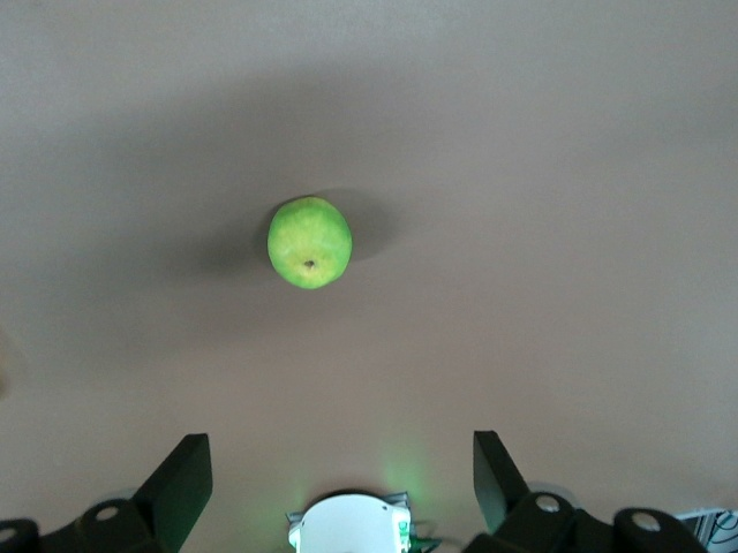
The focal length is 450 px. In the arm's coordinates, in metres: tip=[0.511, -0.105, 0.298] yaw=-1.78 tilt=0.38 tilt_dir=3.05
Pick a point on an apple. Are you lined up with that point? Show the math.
Apple: pixel (308, 241)
Where the gripper would land: (341, 190)
Error right in the picture: about -0.030 m
Error up in the picture: about -0.025 m
Picture right, in the arm's axes = (cos(yaw), sin(yaw)) = (cos(-1.78), sin(-1.78)) = (-0.208, -0.978)
Picture up, in the arm's axes = (-sin(yaw), cos(yaw)) = (0.978, -0.208)
Move = error right * picture right + error up * picture up = -0.030 * (-0.208, -0.978) + (-0.025) * (0.978, -0.208) = (-0.018, 0.035) m
Target = tip + move = (0.511, -0.105) + (-0.018, 0.035) = (0.493, -0.070) m
Distance to move = sqrt((-0.018)^2 + 0.035^2) = 0.039 m
Lined up (within 0.02 m)? 0.039 >= 0.02, so no
